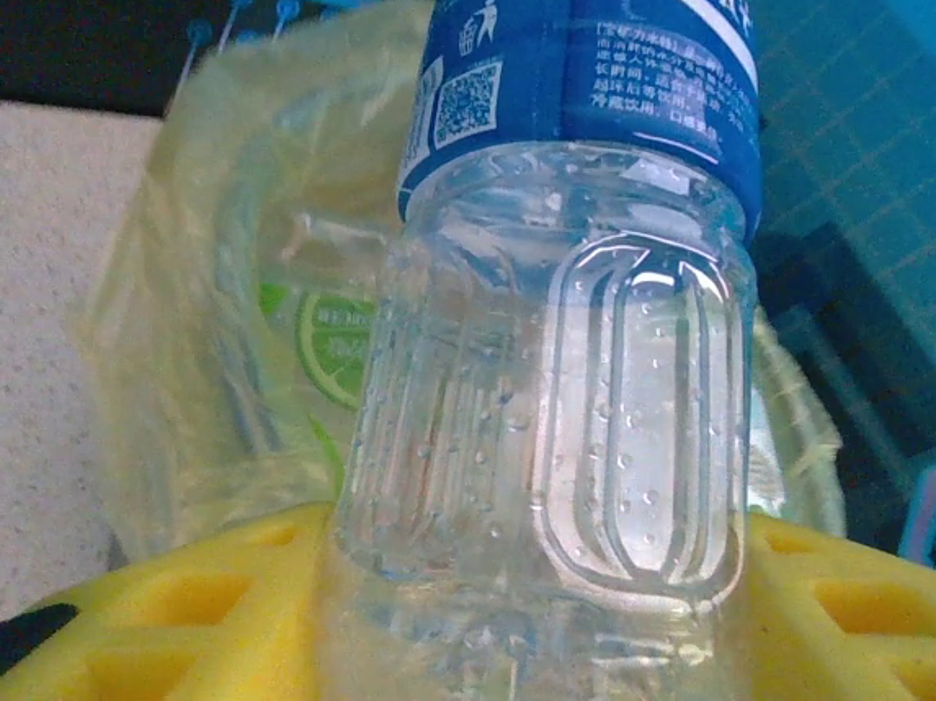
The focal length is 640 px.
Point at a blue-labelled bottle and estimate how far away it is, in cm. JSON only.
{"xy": [539, 520], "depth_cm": 7.1}
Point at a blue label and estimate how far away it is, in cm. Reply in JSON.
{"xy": [582, 26], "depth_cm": 9.0}
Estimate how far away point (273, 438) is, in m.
0.135
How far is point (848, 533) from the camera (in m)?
0.483
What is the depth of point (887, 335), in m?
0.452
